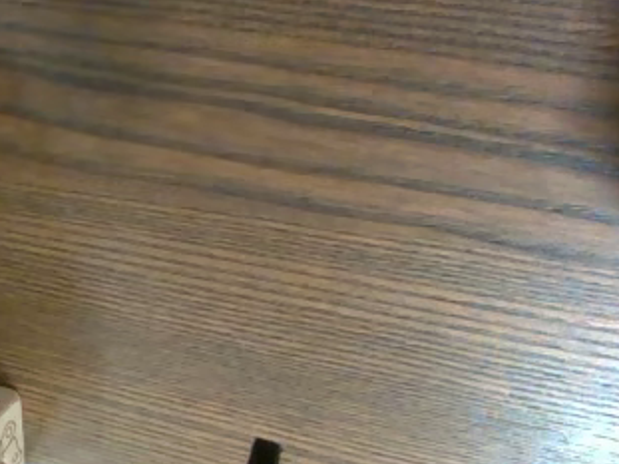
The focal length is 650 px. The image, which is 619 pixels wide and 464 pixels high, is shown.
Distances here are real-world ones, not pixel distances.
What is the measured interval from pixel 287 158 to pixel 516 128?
1.88 inches

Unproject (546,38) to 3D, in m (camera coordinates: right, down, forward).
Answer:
(0.045, -0.037, 0.141)

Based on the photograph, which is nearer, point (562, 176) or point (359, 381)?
point (562, 176)

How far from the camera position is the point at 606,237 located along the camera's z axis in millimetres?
151

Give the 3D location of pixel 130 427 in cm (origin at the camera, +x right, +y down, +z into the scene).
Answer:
(-5.3, 5.8, 18.3)

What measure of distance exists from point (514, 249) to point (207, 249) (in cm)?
7.0

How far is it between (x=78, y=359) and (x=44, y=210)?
45mm

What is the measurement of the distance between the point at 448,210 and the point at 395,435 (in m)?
0.061

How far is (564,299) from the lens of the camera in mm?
156

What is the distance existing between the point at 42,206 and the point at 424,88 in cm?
9.9

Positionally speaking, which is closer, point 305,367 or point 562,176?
point 562,176

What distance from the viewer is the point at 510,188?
0.150m

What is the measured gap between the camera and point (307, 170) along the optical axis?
6.05 inches

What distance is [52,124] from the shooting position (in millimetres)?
158

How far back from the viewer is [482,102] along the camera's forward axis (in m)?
0.146

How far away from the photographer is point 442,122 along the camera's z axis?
14.8cm

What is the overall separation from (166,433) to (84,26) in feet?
0.371

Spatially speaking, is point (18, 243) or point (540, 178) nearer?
point (540, 178)

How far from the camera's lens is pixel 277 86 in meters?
0.149

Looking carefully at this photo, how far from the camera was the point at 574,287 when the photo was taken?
15.5 cm

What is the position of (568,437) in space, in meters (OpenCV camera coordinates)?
(0.060, 0.049, 0.166)
